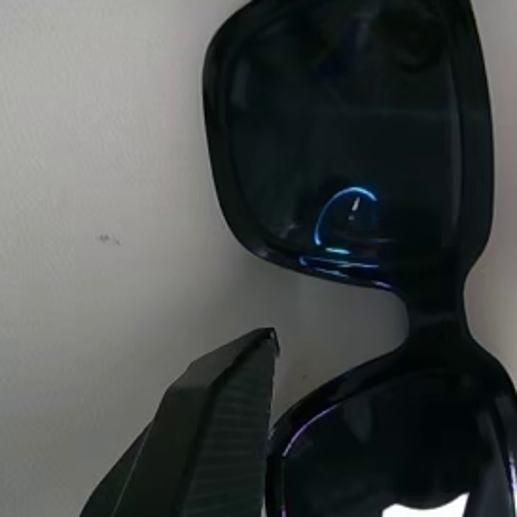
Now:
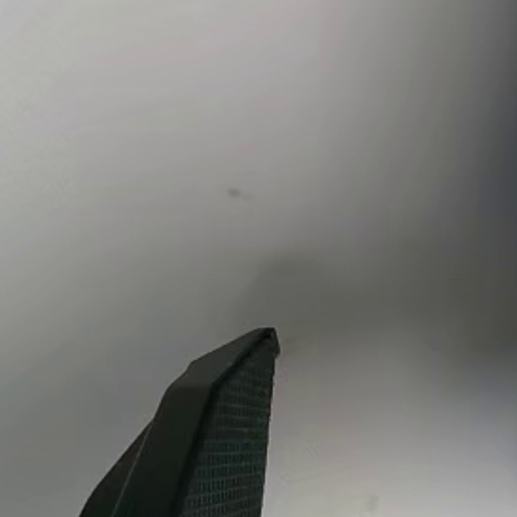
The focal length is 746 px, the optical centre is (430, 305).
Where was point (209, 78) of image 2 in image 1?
[60, 137]
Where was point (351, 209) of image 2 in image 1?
[202, 259]
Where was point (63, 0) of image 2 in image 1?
out of view
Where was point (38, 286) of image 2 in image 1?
out of view
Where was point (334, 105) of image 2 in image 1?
[183, 163]
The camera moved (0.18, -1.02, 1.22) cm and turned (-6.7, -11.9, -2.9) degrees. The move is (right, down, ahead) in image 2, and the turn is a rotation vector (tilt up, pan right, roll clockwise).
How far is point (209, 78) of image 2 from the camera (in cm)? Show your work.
Same point in image 1: (60, 137)
Lens distortion: small
With the camera's turn undone = (60, 137) rotated by (6.7, 11.9, 2.9) degrees = (239, 45)
Disparity in y = 45 - 78 = -33 px
Pixels from centre = 45 - 305 = -260 px
Depth = (focal length * move down - pixels from centre * move ahead) / disparity = (746 * (-1.02) - (-260) * 1.22) / (-33) = (-760.92 - (-317.2)) / (-33) = -443.72 / (-33) = 13.4 cm
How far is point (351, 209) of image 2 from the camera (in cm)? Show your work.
Same point in image 1: (202, 259)
Lens distortion: small
With the camera's turn undone = (202, 259) rotated by (6.7, 11.9, 2.9) degrees = (366, 166)
Disparity in y = 166 - 209 = -43 px
Pixels from centre = 166 - 305 = -139 px
Depth = (focal length * move down - pixels from centre * move ahead) / disparity = (746 * (-1.02) - (-139) * 1.22) / (-43) = (-760.92 - (-169.58)) / (-43) = -591.34 / (-43) = 13.8 cm
